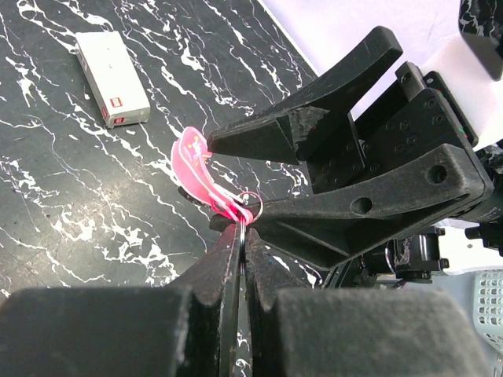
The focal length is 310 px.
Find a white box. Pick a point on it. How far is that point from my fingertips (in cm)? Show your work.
Where the fingertips would meet: at (242, 229), depth ≈ 14.9 cm
White box: at (118, 89), depth ≈ 37.7 cm
Forward = object depth - fingertip depth = 37.7 - 14.9 = 22.8 cm
Right of the fingertips ≈ -15.5 cm
Down from the fingertips ≈ -14.3 cm
Total distance = √(forward² + right² + down²) = √(22.8² + (-15.5)² + (-14.3)²) = 31.1 cm
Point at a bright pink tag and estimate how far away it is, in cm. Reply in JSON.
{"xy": [189, 152], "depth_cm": 16.9}
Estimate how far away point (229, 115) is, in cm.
49.8
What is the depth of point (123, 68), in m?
0.39
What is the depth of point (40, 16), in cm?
38.6
